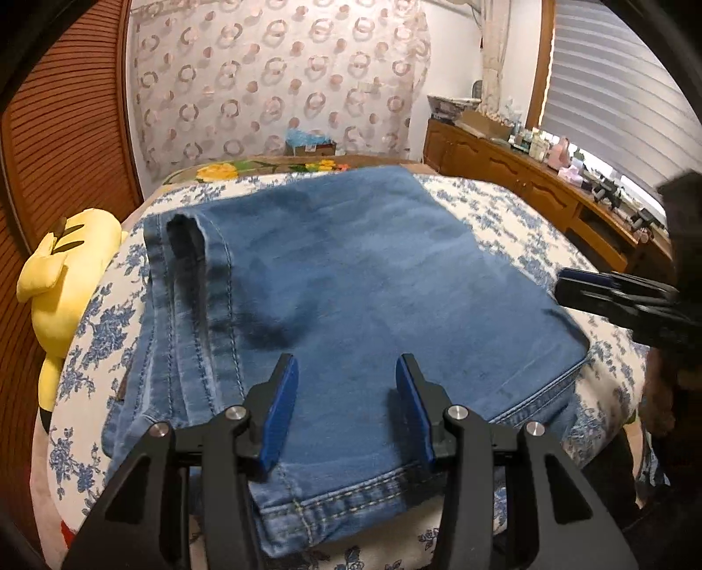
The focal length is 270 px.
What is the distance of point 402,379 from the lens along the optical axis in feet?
0.353

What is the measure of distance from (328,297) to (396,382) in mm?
68

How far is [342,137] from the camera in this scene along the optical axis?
1892mm

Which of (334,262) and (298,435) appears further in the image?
(334,262)

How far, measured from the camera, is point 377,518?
7.2cm

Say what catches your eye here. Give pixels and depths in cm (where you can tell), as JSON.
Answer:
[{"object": "folded jeans", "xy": [351, 280], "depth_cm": 18.1}, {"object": "yellow plush toy", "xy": [66, 280]}]

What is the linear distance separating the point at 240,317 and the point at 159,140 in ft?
7.294

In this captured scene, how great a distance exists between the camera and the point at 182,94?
49.84 inches

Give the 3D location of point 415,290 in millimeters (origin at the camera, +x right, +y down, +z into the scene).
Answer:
(45, 0, 179)

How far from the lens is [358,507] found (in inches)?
2.94

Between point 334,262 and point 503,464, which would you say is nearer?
point 503,464

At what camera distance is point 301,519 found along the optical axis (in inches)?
2.63

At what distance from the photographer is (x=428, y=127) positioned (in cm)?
198.5

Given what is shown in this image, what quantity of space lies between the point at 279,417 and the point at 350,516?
0.046 metres

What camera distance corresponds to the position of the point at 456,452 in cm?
6.1

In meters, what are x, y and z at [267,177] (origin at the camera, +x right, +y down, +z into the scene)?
(-0.131, -0.183, 0.394)

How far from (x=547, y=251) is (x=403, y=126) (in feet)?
6.753
